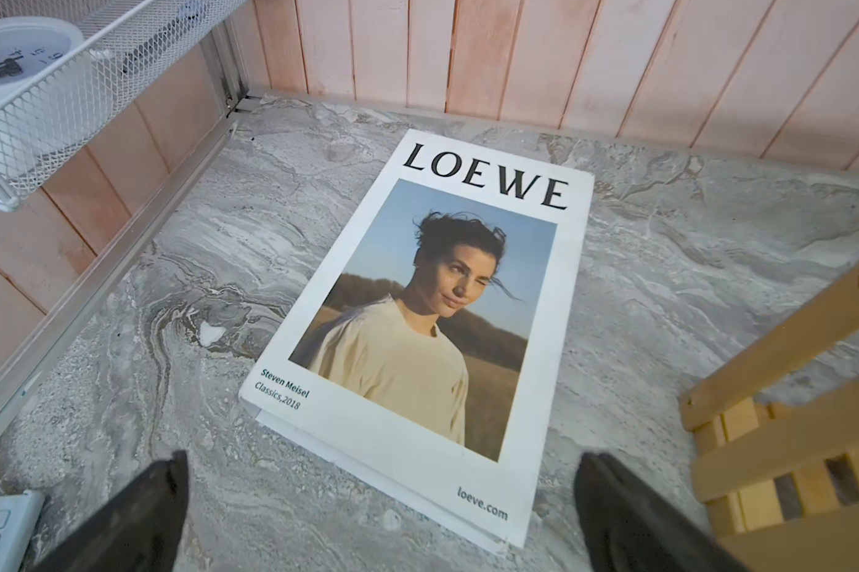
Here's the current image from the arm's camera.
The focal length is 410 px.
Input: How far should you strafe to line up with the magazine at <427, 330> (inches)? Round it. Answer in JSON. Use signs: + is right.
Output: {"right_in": 1}
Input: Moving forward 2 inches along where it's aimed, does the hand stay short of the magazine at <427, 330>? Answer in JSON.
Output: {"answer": true}
